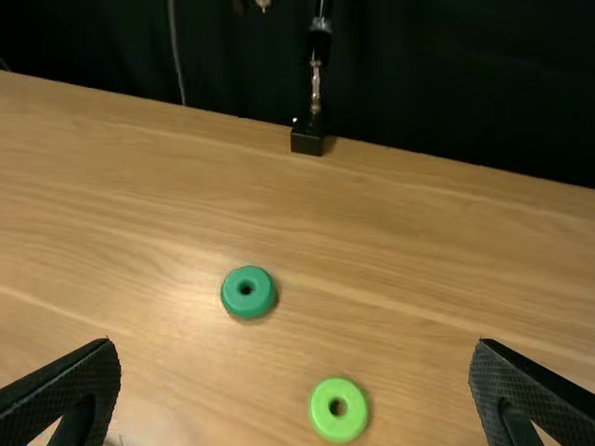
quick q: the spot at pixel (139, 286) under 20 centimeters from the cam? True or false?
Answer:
False.
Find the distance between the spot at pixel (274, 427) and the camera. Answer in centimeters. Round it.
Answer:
33 centimeters.
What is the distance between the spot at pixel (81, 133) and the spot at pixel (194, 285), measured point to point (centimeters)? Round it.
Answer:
34 centimeters.
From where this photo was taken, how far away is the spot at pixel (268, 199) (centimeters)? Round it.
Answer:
48 centimeters.
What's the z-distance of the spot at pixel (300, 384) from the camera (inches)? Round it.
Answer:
14 inches.
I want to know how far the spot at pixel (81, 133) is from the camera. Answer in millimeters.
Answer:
565 millimeters.
